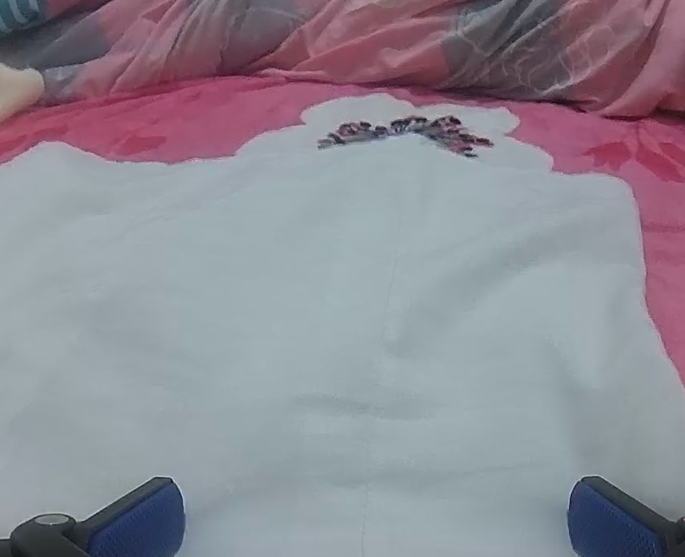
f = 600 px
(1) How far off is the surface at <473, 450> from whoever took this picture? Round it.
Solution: About 6 in
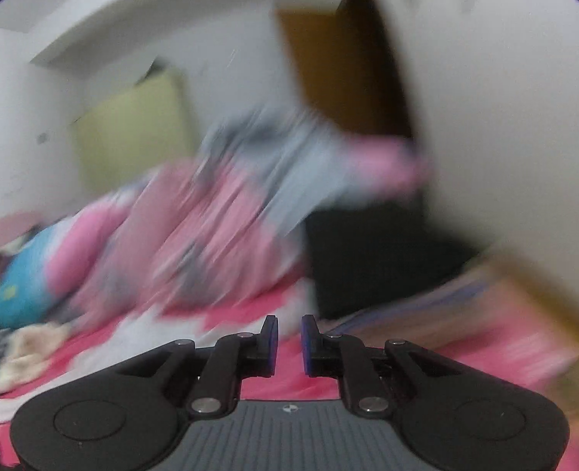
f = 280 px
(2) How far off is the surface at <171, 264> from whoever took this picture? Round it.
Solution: About 27 in
